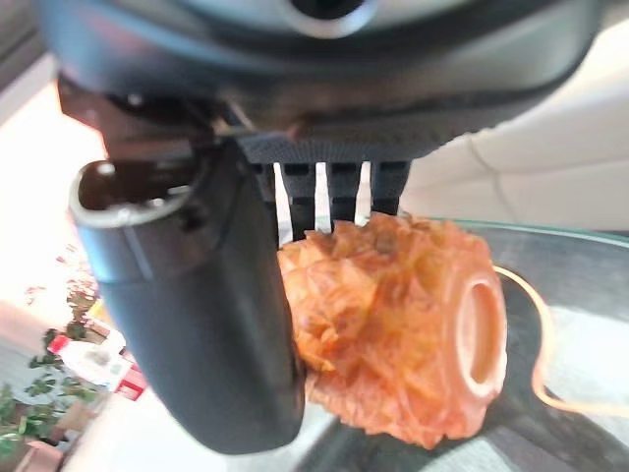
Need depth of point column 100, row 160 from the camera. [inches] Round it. 2
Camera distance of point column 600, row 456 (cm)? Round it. 14
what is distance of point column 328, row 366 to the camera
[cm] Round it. 10
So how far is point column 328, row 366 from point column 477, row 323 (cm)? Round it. 5
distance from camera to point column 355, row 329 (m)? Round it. 0.10
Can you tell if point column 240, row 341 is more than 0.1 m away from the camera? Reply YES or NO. NO
